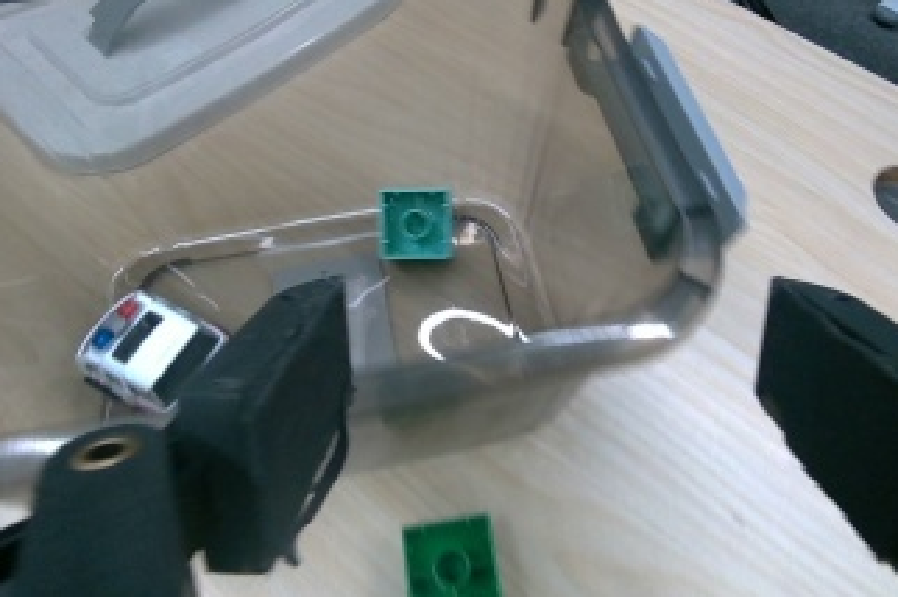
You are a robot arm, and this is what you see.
### For a vector drawn from the car to the green brick at pixel (416, 227) in image coordinates, does its horizontal component point right or left?
right

### Numbering the items starting from the image's left edge, which gets number 1, the car or the green brick at pixel (416, 227)?
the car

